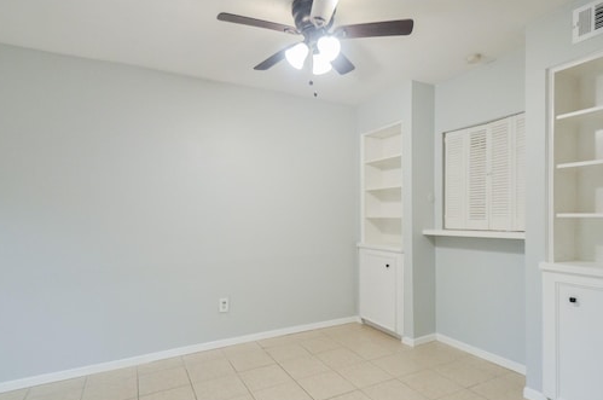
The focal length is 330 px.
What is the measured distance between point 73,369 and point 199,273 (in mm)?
1190

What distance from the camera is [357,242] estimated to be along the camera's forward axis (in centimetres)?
397

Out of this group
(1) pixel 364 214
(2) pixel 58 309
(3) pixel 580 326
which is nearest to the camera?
(3) pixel 580 326

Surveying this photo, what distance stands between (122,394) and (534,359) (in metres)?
2.93

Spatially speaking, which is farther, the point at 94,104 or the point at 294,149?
the point at 294,149

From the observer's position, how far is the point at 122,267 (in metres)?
2.92

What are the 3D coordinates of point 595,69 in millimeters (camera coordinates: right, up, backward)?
(1917, 848, -2136)

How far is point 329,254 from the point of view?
151 inches

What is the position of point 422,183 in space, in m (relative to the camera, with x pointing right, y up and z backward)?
(1.21, 0.16, -3.30)

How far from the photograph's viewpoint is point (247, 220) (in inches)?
135

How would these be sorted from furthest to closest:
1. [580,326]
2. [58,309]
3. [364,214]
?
[364,214], [58,309], [580,326]

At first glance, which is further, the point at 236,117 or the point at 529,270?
the point at 236,117

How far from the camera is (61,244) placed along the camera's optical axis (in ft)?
8.95

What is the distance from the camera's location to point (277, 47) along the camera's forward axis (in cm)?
263

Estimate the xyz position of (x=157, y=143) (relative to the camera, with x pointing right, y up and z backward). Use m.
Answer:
(-1.29, 0.51, -3.08)

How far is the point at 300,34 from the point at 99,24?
140 cm

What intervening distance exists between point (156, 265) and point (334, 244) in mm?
1880

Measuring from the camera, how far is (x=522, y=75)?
262cm

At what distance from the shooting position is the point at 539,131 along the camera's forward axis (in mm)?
2205

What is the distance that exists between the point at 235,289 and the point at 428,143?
8.00 ft

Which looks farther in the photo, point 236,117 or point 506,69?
point 236,117

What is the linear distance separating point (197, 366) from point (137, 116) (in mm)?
2237

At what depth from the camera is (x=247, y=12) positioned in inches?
86.6
